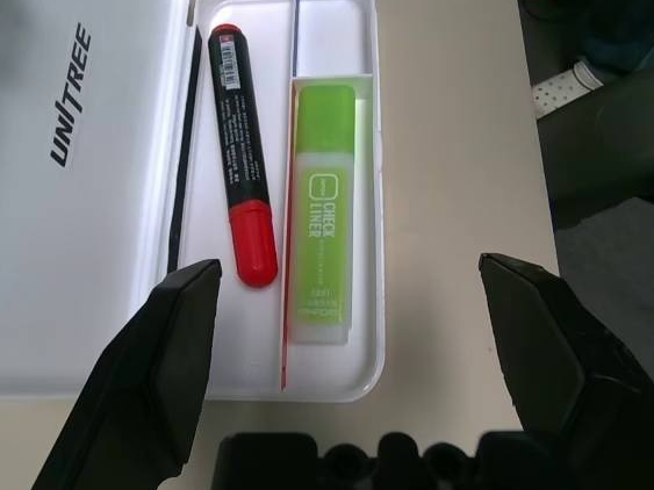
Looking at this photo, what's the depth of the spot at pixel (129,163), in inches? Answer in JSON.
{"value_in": 7.1}
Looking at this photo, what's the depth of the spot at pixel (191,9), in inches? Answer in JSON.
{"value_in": 9.1}
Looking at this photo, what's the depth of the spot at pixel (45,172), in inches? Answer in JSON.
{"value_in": 5.6}
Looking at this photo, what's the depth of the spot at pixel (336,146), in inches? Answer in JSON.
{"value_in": 7.7}
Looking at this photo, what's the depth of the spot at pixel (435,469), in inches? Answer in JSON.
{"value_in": 2.4}
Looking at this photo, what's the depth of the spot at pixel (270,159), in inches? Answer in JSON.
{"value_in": 8.1}
